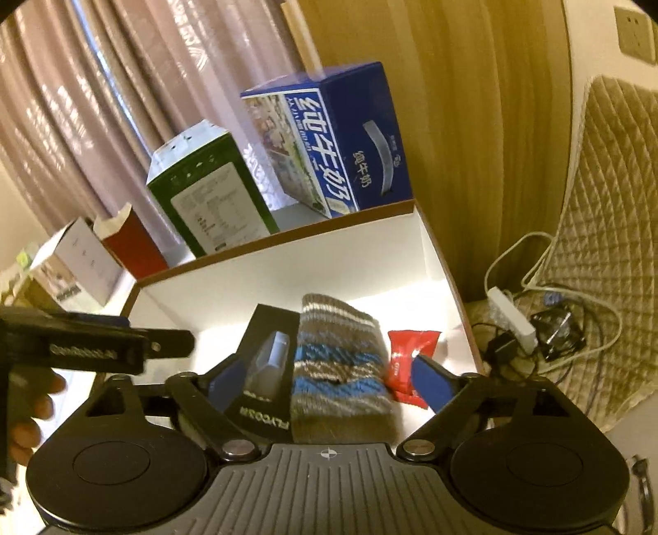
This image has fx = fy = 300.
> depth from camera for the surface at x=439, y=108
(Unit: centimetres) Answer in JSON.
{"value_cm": 43.8}
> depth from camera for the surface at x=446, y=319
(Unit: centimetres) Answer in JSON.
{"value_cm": 24.9}
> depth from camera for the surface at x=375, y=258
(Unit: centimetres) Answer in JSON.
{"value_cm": 31.0}
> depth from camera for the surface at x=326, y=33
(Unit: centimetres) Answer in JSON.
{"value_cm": 34.6}
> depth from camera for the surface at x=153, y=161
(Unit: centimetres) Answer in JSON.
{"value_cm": 41.7}
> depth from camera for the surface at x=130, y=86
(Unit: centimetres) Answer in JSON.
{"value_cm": 91.8}
